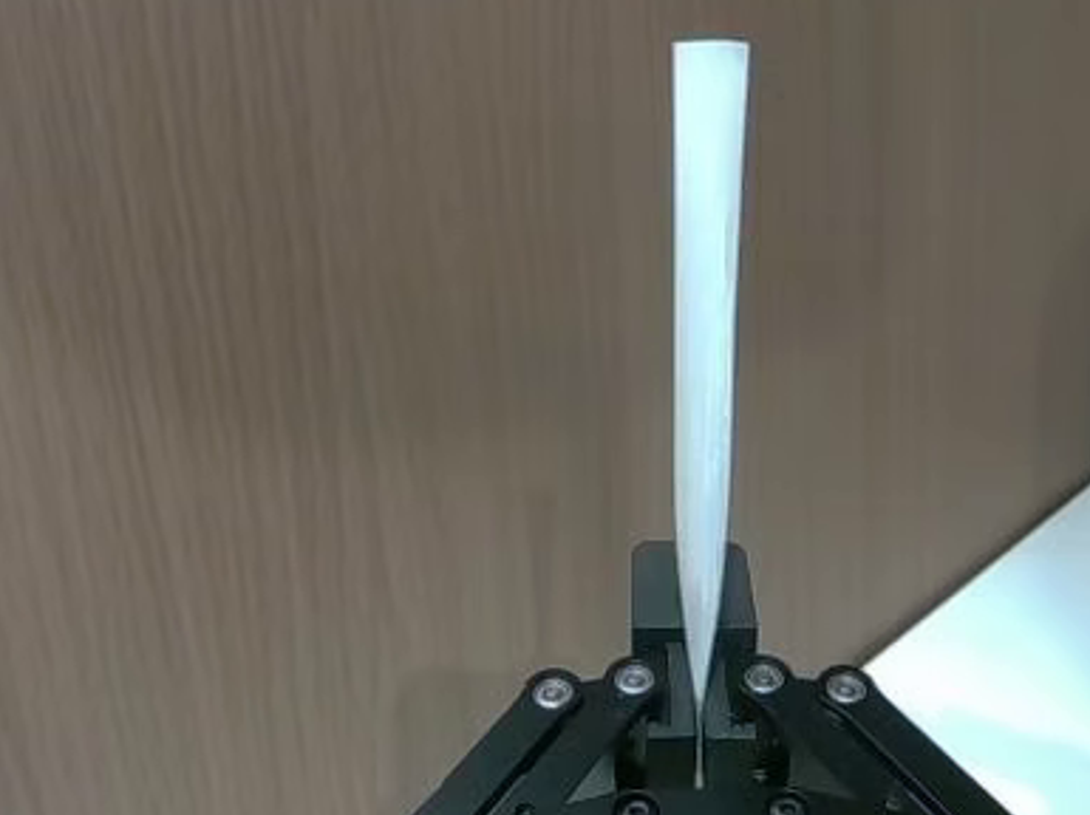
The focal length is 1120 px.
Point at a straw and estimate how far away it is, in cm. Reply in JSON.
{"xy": [706, 383], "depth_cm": 16.2}
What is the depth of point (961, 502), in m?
0.635
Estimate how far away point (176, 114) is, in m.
0.266
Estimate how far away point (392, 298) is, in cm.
31.8
